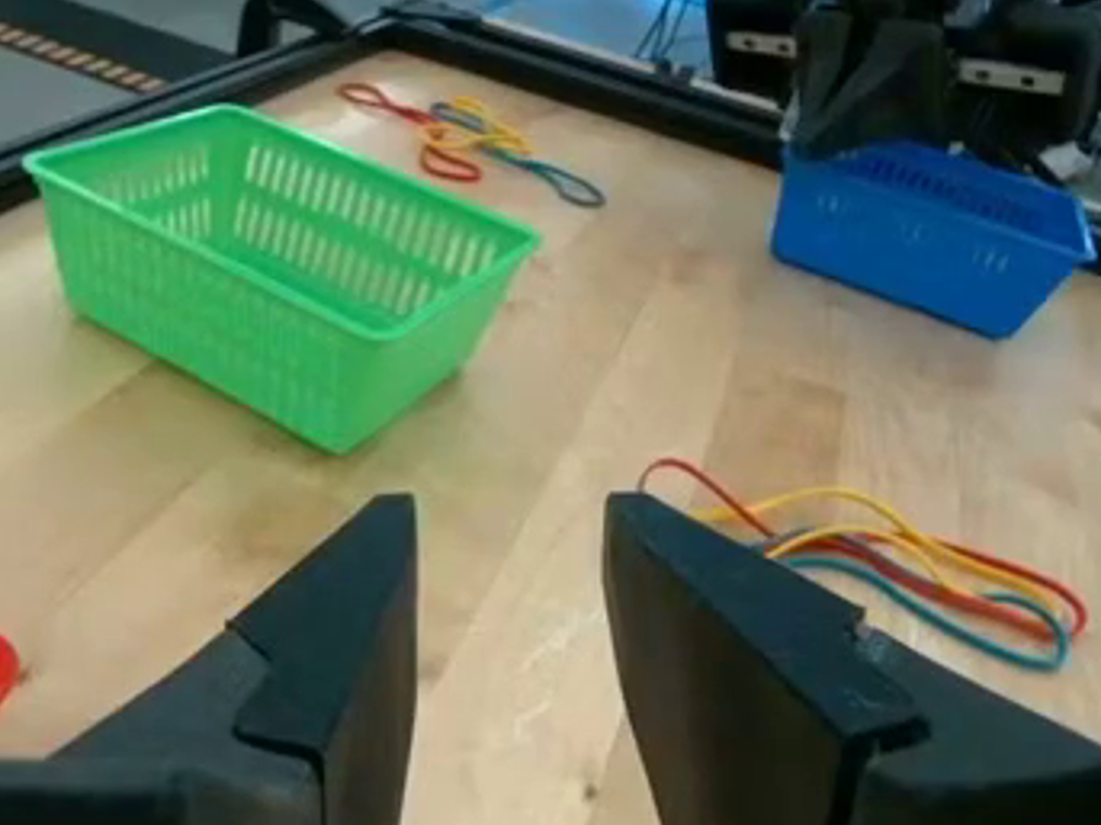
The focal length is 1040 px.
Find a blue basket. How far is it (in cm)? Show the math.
Pixel: (913, 223)
Edge pixels: (784, 177), (1062, 277)
Span in the image = √((1062 - 784)² + (277 - 177)²) = 295 px
True span ≈ 13.7 cm
Distance from the camera = focal length · true span / span in the image = 1040 · 13.7 / 295 = 48.3 cm
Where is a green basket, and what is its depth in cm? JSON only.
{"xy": [287, 303], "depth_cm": 30.9}
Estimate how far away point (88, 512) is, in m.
0.297
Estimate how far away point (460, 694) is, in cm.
26.7
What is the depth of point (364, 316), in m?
0.419
